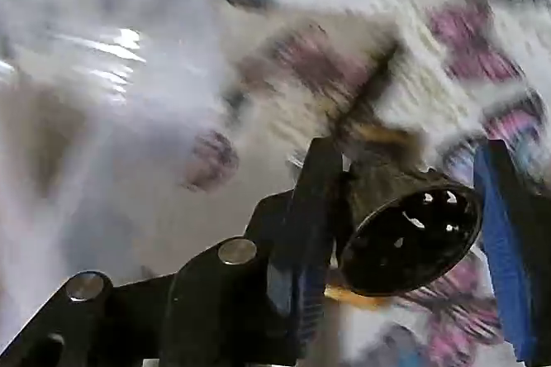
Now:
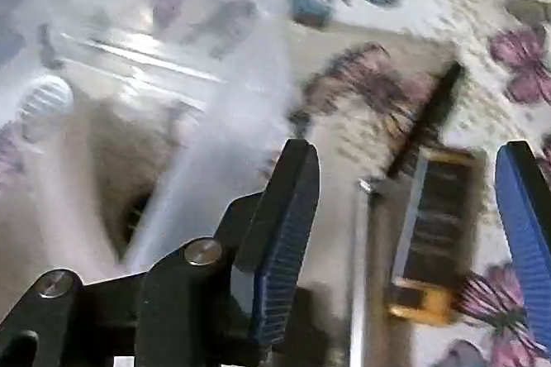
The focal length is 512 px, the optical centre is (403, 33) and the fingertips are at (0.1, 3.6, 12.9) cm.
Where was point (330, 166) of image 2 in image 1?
[266, 146]
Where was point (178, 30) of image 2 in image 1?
[124, 17]
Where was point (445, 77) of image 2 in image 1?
[384, 56]
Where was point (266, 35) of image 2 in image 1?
[209, 19]
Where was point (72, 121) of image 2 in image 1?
[17, 105]
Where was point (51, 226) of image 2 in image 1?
out of view
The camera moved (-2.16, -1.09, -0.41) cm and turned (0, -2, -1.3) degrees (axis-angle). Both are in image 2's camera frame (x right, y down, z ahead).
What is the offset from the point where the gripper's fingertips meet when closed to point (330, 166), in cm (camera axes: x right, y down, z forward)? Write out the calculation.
Match in image 1: (266, 146)
Lens distortion: too large to triangulate
Estimated depth: about 21.8 cm
Right of the camera: about -3.2 cm
Down from the camera: about 5.8 cm
Offset = (right, down, depth) - fingertips = (-3.2, 5.8, 21.8) - (0.1, 3.6, 12.9) = (-3.3, 2.2, 8.9) cm
Would the fingertips close on that exact spot? no
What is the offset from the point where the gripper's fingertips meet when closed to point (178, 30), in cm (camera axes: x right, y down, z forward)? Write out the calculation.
Match in image 1: (124, 17)
Lens distortion: too large to triangulate
Estimated depth: about 24.0 cm
Right of the camera: about -11.3 cm
Down from the camera: about -0.1 cm
Offset = (right, down, depth) - fingertips = (-11.3, -0.1, 24.0) - (0.1, 3.6, 12.9) = (-11.4, -3.7, 11.1) cm
Would the fingertips close on that exact spot? no
